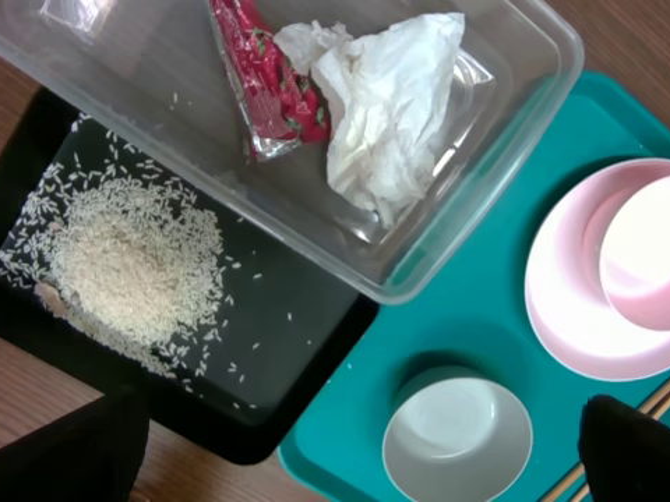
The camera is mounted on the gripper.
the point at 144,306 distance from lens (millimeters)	373
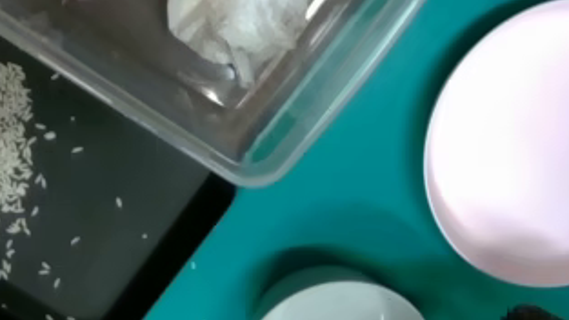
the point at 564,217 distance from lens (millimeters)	423
